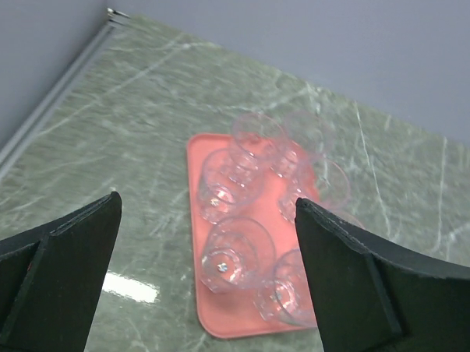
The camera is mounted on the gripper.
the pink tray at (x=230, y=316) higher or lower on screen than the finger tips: Lower.
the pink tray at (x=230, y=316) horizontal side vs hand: Right.
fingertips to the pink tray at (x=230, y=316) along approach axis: 0.7in.
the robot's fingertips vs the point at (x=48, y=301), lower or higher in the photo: Higher.
